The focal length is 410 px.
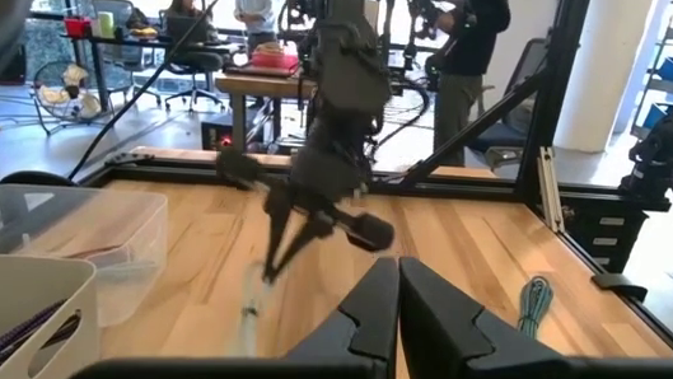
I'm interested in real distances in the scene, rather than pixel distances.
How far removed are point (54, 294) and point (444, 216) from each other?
0.508 meters

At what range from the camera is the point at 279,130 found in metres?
2.966

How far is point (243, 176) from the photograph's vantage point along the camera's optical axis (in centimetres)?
40.9

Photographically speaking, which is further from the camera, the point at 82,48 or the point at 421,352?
the point at 82,48

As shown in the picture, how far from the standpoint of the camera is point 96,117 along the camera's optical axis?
12.708 feet

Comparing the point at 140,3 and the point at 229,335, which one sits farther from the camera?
the point at 140,3

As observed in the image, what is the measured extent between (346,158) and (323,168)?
0.073 ft

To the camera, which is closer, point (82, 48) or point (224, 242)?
point (224, 242)

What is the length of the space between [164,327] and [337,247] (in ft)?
0.759

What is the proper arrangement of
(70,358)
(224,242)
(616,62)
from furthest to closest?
1. (616,62)
2. (224,242)
3. (70,358)

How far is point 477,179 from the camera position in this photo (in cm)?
76.8

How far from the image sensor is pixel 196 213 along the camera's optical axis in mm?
619

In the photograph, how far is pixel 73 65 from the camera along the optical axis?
3783mm

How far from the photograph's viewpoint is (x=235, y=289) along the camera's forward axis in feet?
1.476

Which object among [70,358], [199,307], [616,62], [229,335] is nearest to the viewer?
[70,358]

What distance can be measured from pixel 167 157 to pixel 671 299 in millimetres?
2352

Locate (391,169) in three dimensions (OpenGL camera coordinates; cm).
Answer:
(10.3, 3.6, -76.9)

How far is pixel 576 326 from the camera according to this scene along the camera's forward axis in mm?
414

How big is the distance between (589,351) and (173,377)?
1.489 feet

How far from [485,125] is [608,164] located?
356.4 centimetres

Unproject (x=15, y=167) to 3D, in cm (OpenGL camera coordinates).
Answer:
(-219.7, 15.0, -295.1)

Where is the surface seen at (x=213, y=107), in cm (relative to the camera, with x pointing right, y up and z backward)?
(-122.6, 81.7, -423.4)

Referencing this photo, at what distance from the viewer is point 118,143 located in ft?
10.907
